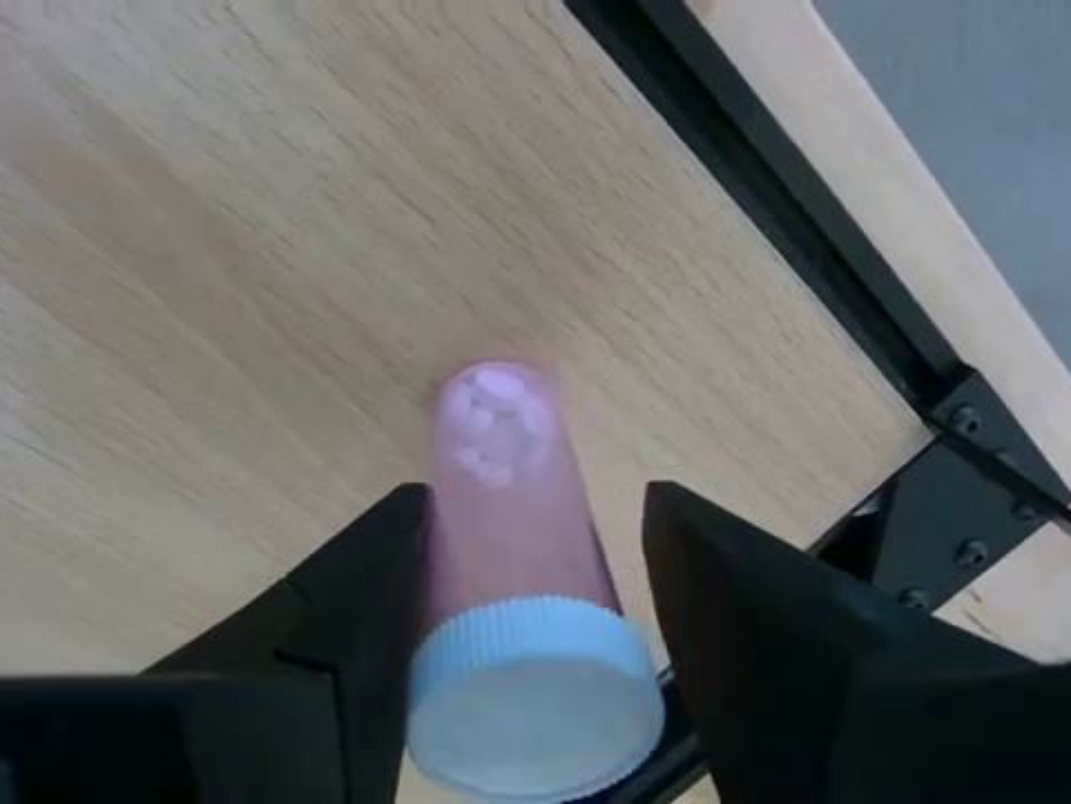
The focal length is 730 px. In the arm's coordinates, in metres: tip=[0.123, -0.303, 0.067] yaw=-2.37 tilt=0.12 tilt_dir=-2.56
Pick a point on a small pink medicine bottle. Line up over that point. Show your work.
Small pink medicine bottle: at (512, 503)
Spot straight below the gripper: (554, 524)
Offset right in the image: about -0.008 m
Offset up in the image: about 0.009 m
Image right, in the arm's axes = (cos(yaw), sin(yaw)) = (cos(-2.37), sin(-2.37)) = (-0.717, -0.697)
Image up, in the arm's axes = (-sin(yaw), cos(yaw)) = (0.697, -0.717)
Move = offset right * image right + offset up * image up = -0.008 * (-0.717, -0.697) + 0.009 * (0.697, -0.717) = (0.012, -0.001) m
Goal = tip + move = (0.123, -0.303) + (0.012, -0.001) = (0.135, -0.304) m
Length of the move = sqrt(0.012^2 + (-0.001)^2) = 0.012 m
Lined up before moving (within 0.02 m)? 0.012 < 0.02, so yes
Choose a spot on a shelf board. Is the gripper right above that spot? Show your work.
Shelf board: at (110, 291)
Spot straight below the gripper: (554, 524)
Offset right in the image: about -0.065 m
Offset up in the image: about 0.032 m
Image right, in the arm's axes = (cos(yaw), sin(yaw)) = (cos(-2.37), sin(-2.37)) = (-0.717, -0.697)
Image up, in the arm's axes = (-sin(yaw), cos(yaw)) = (0.697, -0.717)
Move = offset right * image right + offset up * image up = -0.065 * (-0.717, -0.697) + 0.032 * (0.697, -0.717) = (0.069, 0.022) m
Goal = tip + move = (0.123, -0.303) + (0.069, 0.022) = (0.192, -0.281) m
Length of the move = sqrt(0.069^2 + 0.022^2) = 0.072 m
Lined up (within 0.02 m)? 0.072 >= 0.02, so no
